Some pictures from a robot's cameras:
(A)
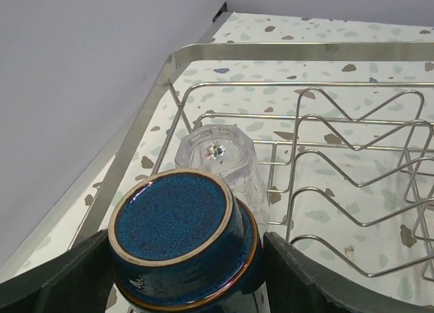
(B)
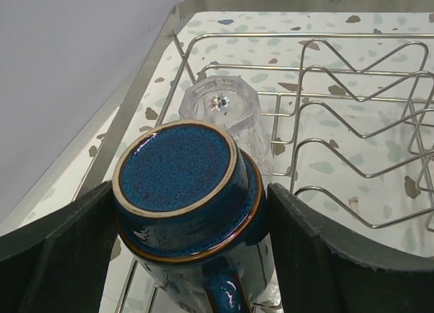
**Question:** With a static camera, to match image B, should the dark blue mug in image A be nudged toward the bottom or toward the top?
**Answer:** Toward the top

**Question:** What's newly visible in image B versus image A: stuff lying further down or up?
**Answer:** Down

